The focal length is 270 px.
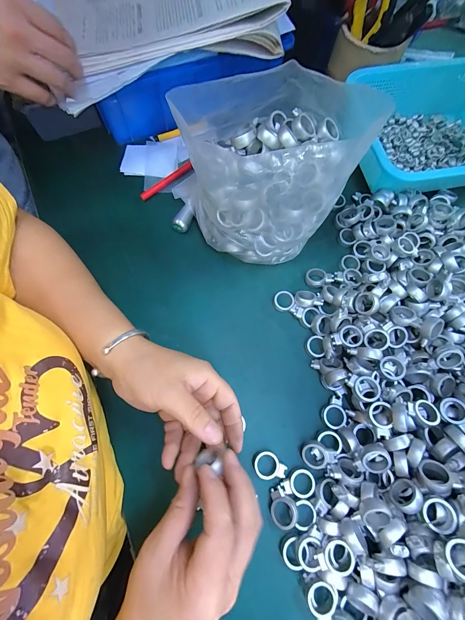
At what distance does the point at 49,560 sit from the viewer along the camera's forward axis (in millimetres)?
160

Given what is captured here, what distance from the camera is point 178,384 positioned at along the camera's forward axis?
0.687 ft

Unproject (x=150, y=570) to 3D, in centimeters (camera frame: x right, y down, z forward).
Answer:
(-5.5, 17.4, 17.9)

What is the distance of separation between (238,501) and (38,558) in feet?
0.40

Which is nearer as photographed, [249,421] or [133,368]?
[133,368]

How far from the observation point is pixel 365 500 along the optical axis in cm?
24.7

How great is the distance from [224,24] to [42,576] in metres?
0.52

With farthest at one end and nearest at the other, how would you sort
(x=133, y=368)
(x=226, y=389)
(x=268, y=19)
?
1. (x=268, y=19)
2. (x=226, y=389)
3. (x=133, y=368)

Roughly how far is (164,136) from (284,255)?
0.27 meters

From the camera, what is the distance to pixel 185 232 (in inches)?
14.48

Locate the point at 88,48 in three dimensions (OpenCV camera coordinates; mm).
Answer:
(-176, -321, 329)

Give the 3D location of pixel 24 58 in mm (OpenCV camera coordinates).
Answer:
(-199, -240, 256)

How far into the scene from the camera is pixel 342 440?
0.937ft

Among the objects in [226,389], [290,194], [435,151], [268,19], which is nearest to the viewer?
[226,389]

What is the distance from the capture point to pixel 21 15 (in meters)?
0.24

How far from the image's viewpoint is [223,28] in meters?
0.31

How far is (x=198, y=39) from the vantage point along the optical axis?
321 millimetres

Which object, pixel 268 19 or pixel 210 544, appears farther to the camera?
pixel 268 19

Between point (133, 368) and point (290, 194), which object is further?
point (290, 194)

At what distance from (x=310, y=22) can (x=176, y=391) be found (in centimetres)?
54.1

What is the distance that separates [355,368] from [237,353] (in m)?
0.13

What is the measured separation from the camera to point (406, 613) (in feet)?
0.73

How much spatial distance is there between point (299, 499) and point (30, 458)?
240 millimetres
